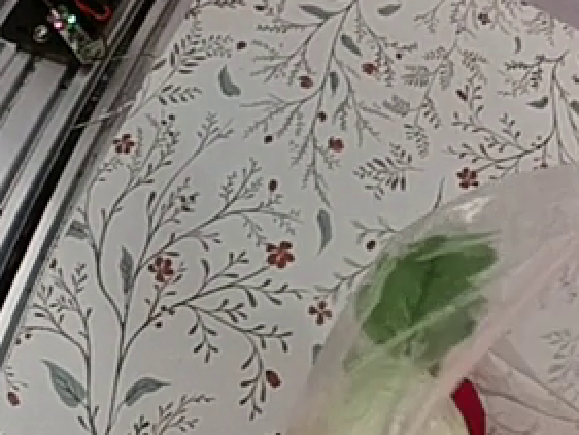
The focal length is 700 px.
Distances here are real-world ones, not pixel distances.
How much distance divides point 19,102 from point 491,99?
14.54 inches

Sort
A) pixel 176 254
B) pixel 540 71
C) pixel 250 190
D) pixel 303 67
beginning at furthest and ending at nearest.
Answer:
pixel 540 71
pixel 303 67
pixel 250 190
pixel 176 254

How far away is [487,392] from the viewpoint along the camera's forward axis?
44.5 cm

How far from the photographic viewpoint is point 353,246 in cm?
47.1

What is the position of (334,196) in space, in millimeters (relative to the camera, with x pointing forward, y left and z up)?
(483, -31, 14)

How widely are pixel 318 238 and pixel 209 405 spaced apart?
0.13 meters

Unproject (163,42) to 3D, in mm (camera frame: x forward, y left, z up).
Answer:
(510, 95, 131)

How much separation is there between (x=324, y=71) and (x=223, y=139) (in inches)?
4.13

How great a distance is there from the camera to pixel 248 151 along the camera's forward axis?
1.588 feet

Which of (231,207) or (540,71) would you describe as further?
(540,71)

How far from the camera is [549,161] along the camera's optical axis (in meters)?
0.55

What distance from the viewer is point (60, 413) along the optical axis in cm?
37.8

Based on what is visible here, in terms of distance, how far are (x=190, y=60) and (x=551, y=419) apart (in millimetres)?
364

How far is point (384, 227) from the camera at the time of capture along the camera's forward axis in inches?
18.99

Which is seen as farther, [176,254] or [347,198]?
[347,198]

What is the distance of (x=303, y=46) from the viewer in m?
0.54

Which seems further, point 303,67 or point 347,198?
point 303,67

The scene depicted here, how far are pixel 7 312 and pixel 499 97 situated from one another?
415mm

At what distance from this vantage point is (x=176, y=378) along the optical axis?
0.40 meters

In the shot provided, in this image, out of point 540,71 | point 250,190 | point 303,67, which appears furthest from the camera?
point 540,71

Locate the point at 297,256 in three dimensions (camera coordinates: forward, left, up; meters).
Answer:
(0.457, -0.005, -0.025)

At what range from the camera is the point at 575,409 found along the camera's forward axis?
45.4 cm

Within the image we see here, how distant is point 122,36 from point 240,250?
190mm
